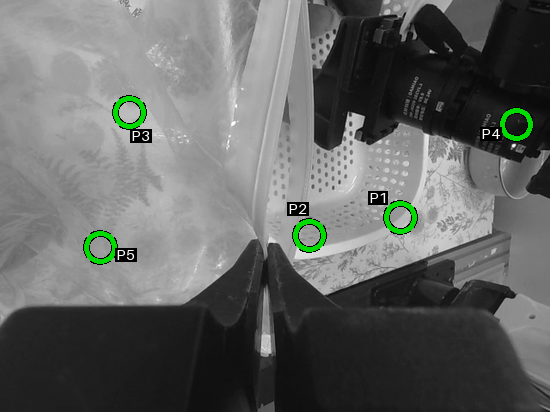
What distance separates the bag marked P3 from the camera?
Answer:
Around 0.30 m
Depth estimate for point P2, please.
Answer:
Around 0.35 m
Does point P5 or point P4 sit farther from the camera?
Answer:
Point P5
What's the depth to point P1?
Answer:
Around 0.37 m
